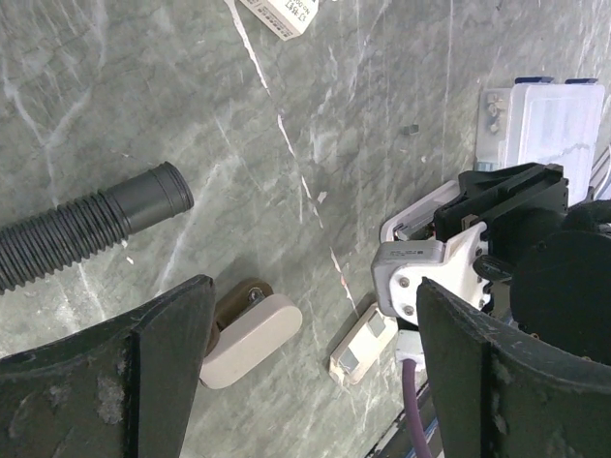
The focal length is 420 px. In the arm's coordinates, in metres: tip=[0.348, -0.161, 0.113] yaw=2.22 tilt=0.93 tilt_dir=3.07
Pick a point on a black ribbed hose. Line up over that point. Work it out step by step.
Black ribbed hose: at (46, 248)
Spot straight below the gripper: (192, 232)
Offset right in the picture: about -0.069 m
Offset up in the picture: about 0.008 m (as if seen from straight overhead; perspective puts the point's pixel below the landing spot)
Picture right, in the arm's axes = (cos(yaw), sin(yaw)) = (cos(2.22), sin(2.22)) = (-0.605, 0.797)
Picture up, in the arm's axes = (-sin(yaw), cos(yaw)) = (-0.797, -0.605)
Move = offset right * picture right + offset up * picture up = -0.069 * (-0.605, 0.797) + 0.008 * (-0.797, -0.605) = (0.035, -0.060) m
Target = tip + move = (0.348, -0.161) + (0.035, -0.060) = (0.383, -0.221) m
Distance to move = sqrt(0.035^2 + (-0.060)^2) = 0.069 m
Lined up before the move (within 0.02 m)? 0.069 >= 0.02, so no
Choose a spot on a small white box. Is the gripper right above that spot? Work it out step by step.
Small white box: at (362, 344)
Spot straight below the gripper: (192, 232)
Offset right in the picture: about 0.134 m
Offset up in the picture: about -0.113 m
Picture right, in the arm's axes = (cos(yaw), sin(yaw)) = (cos(2.22), sin(2.22)) = (-0.605, 0.797)
Picture up, in the arm's axes = (-sin(yaw), cos(yaw)) = (-0.797, -0.605)
Move = offset right * picture right + offset up * picture up = 0.134 * (-0.605, 0.797) + (-0.113) * (-0.797, -0.605) = (0.009, 0.175) m
Target = tip + move = (0.348, -0.161) + (0.009, 0.175) = (0.357, 0.014) m
Distance to move = sqrt(0.009^2 + 0.175^2) = 0.175 m
Lined up (within 0.02 m)? 0.175 >= 0.02, so no
